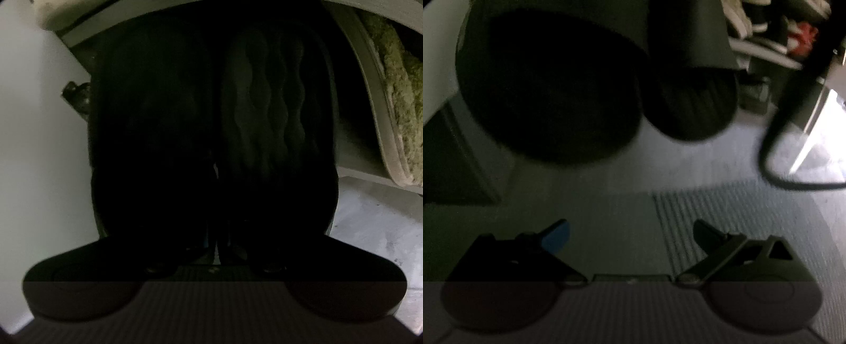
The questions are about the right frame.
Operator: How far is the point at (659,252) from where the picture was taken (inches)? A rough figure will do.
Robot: approximately 9 inches
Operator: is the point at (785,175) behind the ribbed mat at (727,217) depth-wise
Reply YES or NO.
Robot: YES
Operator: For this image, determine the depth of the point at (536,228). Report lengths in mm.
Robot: approximately 246 millimeters
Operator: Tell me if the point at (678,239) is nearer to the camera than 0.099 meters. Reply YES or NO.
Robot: NO
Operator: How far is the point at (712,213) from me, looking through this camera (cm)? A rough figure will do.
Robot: approximately 28 centimeters
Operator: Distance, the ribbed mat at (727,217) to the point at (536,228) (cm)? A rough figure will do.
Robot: approximately 28 centimeters
